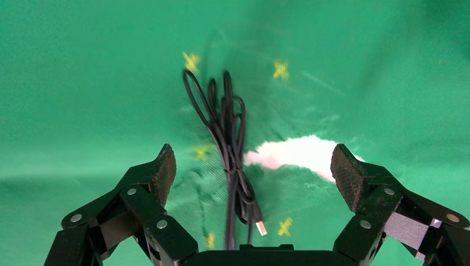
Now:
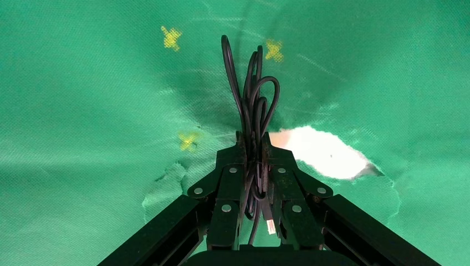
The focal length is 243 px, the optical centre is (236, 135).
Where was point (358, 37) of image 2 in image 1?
[354, 56]
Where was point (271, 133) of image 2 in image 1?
[280, 143]
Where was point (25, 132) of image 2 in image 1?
[61, 146]
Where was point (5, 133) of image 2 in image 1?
[44, 147]
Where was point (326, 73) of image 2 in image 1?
[328, 89]
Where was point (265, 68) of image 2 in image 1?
[273, 86]
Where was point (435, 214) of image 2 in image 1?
hidden
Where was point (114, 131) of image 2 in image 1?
[139, 144]
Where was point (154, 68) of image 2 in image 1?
[176, 88]
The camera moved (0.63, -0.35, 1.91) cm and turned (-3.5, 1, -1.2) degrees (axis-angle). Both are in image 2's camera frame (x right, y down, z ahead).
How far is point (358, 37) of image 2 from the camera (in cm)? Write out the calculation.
In image 1: (354, 56)
Lens distortion: small
Corrected for the turn = (354, 56) rotated by (3.5, -1, 1.2) degrees = (353, 42)
Shift in x = 353 - 358 = -5 px, too small to triangulate
Depth by eye ~ 16.1 cm
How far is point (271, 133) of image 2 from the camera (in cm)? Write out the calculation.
In image 1: (280, 143)
Lens distortion: small
Corrected for the turn = (280, 143) rotated by (3.5, -1, 1.2) degrees = (276, 129)
Shift in x = 276 - 271 = 5 px, too small to triangulate
Depth by eye ~ 17.1 cm
